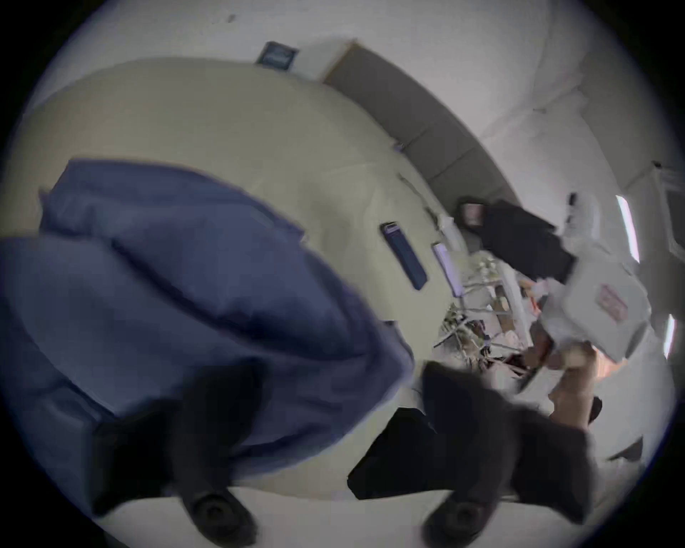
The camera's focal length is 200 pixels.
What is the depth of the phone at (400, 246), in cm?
38.1
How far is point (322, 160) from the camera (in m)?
0.329
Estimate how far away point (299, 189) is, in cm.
26.6
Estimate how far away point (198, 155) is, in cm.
18.1
